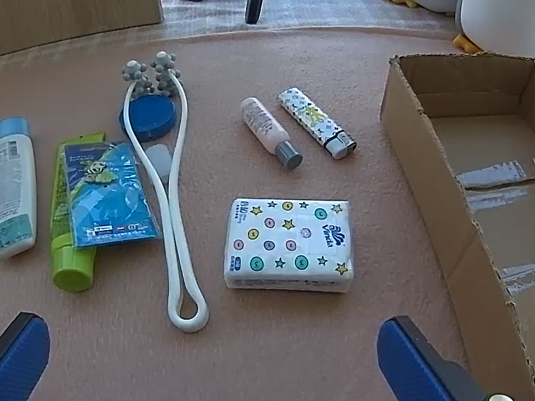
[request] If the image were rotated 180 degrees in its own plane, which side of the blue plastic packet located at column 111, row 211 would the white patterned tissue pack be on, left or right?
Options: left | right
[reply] left
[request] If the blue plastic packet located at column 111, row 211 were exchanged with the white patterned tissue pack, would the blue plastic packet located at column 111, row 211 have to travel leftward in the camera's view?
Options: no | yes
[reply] no
